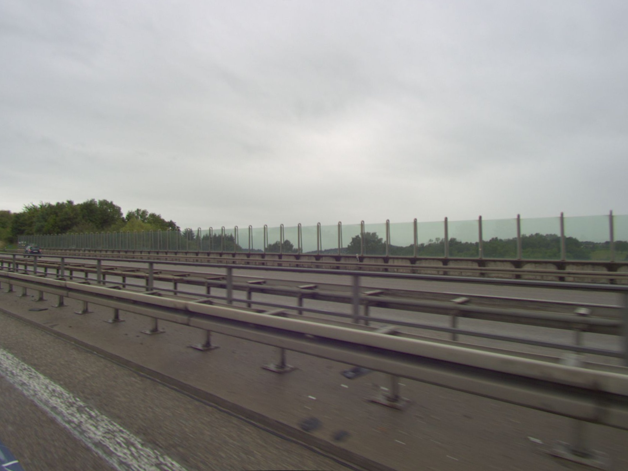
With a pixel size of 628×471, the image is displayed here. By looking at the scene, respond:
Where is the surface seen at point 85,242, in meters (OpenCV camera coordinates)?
(-35.87, 1.07, 59.35)

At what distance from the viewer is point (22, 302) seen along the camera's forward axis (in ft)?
29.7

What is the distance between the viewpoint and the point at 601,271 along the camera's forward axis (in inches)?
767

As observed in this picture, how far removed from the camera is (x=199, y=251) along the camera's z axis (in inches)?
1593

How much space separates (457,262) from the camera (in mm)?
24215

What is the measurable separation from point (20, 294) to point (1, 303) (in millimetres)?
1930

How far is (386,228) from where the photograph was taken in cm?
2732

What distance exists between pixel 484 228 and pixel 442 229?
2.42m

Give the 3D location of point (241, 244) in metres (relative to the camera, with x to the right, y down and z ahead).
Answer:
(-6.79, 0.80, 36.40)

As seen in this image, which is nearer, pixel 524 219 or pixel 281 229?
pixel 524 219

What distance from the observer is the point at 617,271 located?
740 inches

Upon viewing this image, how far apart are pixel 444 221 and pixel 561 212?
6.00 meters

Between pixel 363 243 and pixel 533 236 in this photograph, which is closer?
pixel 533 236

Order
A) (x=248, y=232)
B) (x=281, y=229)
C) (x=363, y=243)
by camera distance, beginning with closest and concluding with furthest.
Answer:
(x=363, y=243), (x=281, y=229), (x=248, y=232)

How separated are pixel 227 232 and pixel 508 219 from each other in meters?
24.9

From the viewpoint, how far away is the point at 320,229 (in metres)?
30.7

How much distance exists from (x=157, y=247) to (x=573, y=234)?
4038cm

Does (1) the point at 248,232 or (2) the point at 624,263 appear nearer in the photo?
(2) the point at 624,263

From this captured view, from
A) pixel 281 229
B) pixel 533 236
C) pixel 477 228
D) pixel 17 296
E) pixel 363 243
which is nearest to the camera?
pixel 17 296

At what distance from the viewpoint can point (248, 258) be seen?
1403 inches

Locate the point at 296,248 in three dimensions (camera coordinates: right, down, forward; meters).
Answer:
(-1.49, 1.02, 32.40)

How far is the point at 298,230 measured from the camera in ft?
106

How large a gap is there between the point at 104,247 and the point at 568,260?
5514cm
